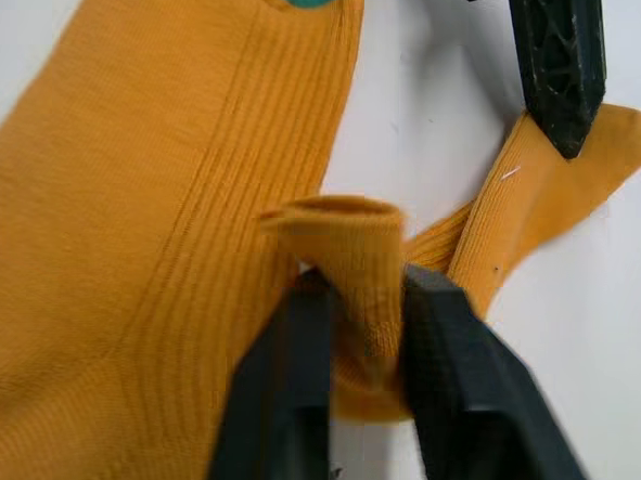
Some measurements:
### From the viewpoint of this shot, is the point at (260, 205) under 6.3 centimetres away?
no

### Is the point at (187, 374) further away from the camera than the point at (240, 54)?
no

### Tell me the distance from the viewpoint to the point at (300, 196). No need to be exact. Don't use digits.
twelve centimetres

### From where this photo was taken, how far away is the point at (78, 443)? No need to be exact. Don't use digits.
eight centimetres

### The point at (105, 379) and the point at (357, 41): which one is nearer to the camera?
the point at (105, 379)

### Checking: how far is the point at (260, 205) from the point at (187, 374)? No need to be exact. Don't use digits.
five centimetres

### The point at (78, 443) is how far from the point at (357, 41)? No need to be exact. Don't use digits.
fourteen centimetres

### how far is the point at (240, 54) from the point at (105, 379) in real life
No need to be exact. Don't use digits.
ten centimetres

